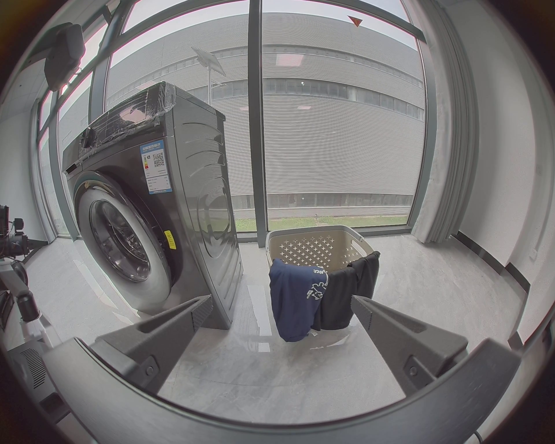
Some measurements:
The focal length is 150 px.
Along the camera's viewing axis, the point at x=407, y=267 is 814 mm out.
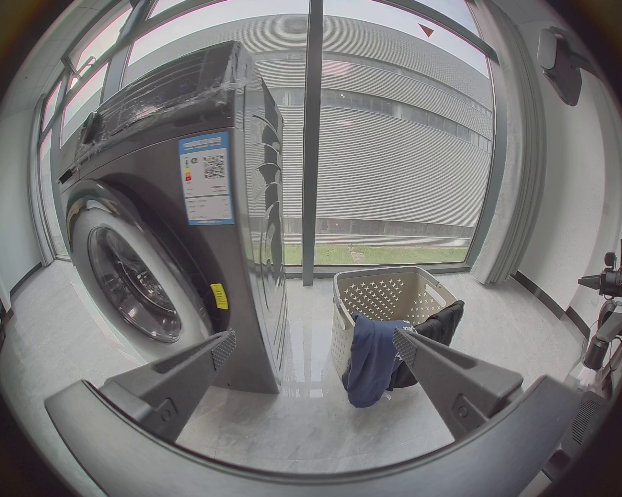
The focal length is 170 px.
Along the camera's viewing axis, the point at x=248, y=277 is 237 mm out.
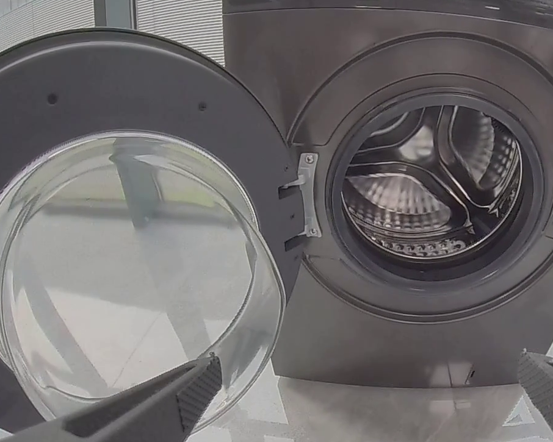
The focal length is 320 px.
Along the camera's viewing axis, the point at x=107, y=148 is 254 mm out.
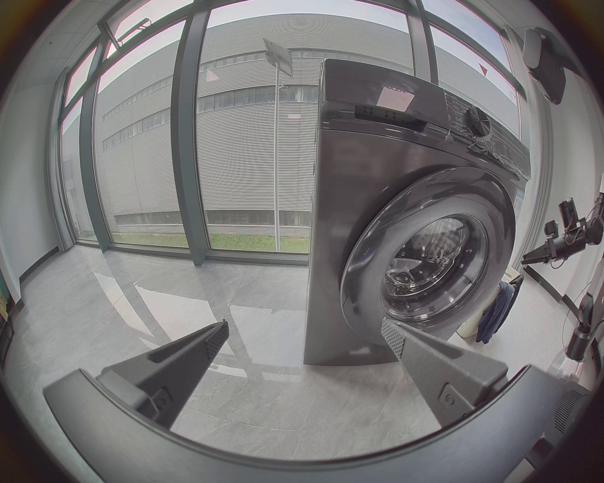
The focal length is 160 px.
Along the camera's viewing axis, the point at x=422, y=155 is 211 mm out.
